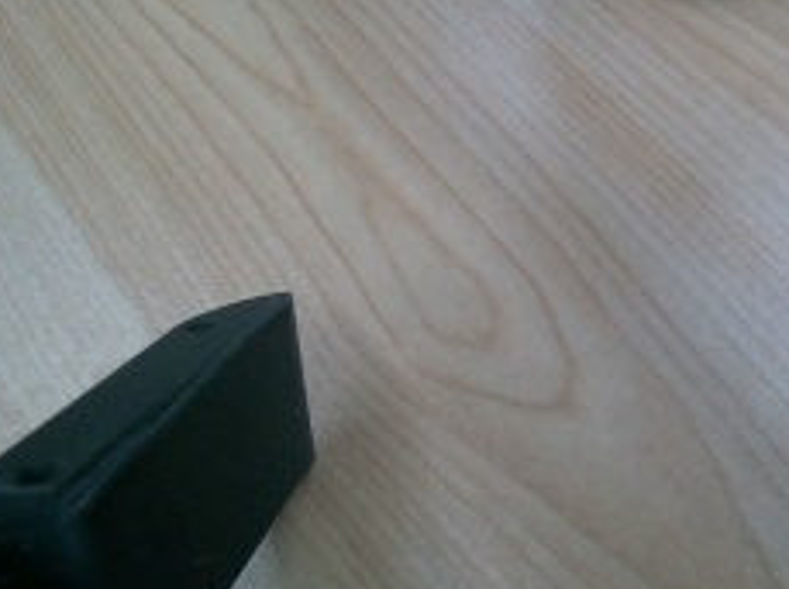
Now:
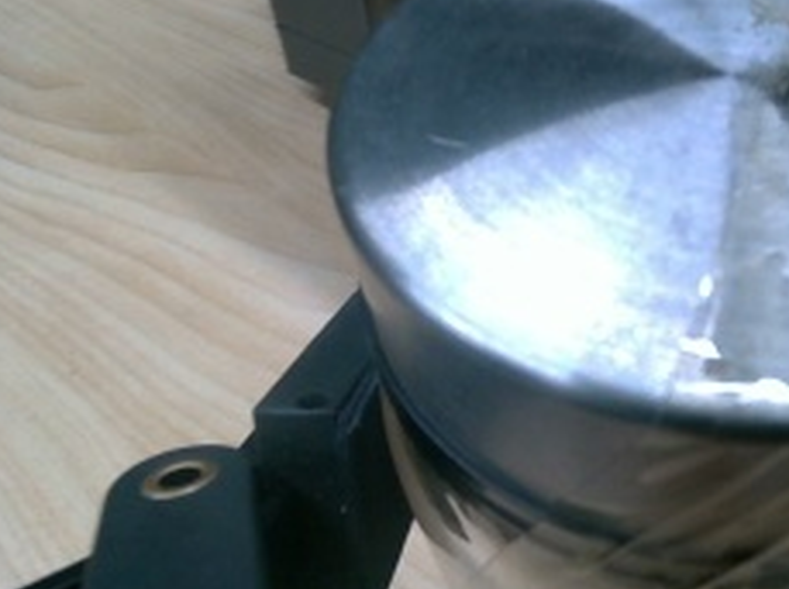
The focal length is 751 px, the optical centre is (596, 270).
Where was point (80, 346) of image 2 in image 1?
out of view
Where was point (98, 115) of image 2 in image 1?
out of view
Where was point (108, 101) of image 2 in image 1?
out of view
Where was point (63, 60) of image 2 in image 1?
out of view
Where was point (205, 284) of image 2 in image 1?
out of view
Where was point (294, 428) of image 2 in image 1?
moved
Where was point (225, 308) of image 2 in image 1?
out of view
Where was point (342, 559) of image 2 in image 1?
out of view
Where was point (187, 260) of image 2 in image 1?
out of view
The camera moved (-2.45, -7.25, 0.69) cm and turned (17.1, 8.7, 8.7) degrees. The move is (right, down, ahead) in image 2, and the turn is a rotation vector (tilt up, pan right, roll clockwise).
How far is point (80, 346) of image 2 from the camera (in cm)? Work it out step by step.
In image 1: out of view, so can't triangulate
Estimated depth ≈ 19.9 cm
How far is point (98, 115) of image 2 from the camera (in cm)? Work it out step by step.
In image 1: out of view, so can't triangulate
Estimated depth ≈ 27.0 cm
